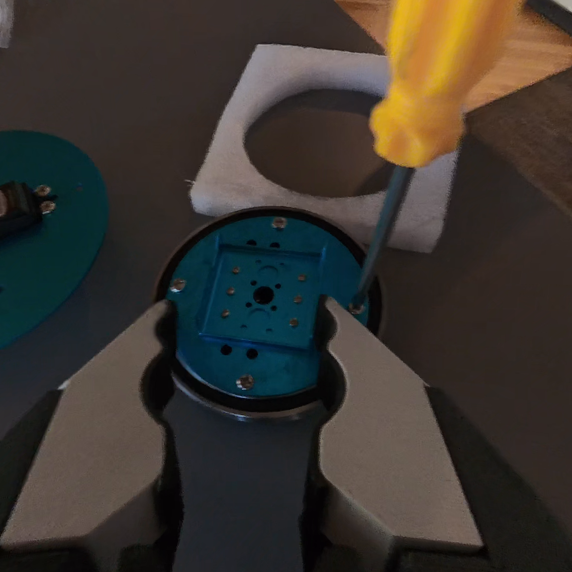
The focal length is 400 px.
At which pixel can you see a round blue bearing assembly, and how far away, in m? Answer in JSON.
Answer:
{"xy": [268, 311], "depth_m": 0.154}

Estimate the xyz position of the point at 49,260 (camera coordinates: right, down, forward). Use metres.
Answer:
(-0.097, -0.009, 0.157)

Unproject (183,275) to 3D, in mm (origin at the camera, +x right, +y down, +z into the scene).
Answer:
(-43, -3, 163)

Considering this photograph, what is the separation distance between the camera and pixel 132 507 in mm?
61

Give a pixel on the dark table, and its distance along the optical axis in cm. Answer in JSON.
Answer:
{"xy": [133, 67], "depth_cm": 27.1}

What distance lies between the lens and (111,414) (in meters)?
0.08

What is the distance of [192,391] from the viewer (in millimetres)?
138

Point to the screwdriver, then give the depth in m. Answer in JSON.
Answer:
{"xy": [459, 5], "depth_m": 0.068}

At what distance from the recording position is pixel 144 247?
0.20m

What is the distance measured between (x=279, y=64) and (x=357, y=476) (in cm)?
23.6

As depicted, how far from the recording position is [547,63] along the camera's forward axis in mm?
2143

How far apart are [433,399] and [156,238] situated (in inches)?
6.16

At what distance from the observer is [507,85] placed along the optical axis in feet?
6.82

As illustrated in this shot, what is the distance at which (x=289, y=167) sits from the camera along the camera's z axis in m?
0.22

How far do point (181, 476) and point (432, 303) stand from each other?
12.6cm

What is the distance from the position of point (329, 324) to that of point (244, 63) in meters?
0.21

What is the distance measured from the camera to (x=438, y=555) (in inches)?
2.29

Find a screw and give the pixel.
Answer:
(356, 307)
